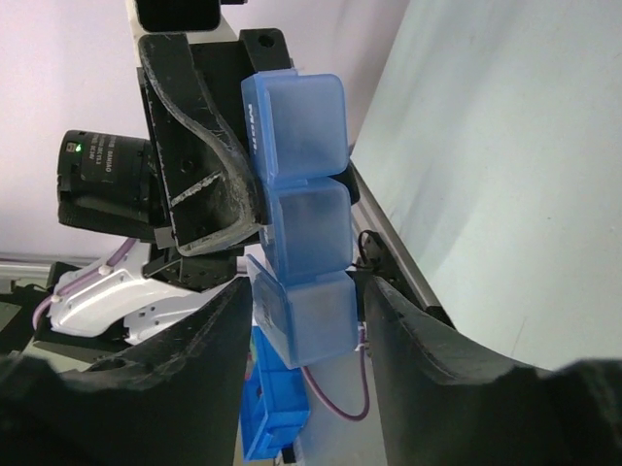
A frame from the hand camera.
The actual distance between the surface at (x=571, y=166) and the surface at (x=604, y=96) is close to 5 centimetres.
The surface at (x=571, y=166) lies at roughly 32 centimetres from the camera.
The picture puts the surface at (x=501, y=122) at a depth of 39 centimetres.
The estimated depth of the surface at (x=206, y=279) from the camera is 33 centimetres.
The distance separating the surface at (x=486, y=53) and the surface at (x=206, y=279) is roughly 35 centimetres.
Checking the surface at (x=604, y=96) against the surface at (x=486, y=53), the farther from the camera turns out to be the surface at (x=486, y=53).
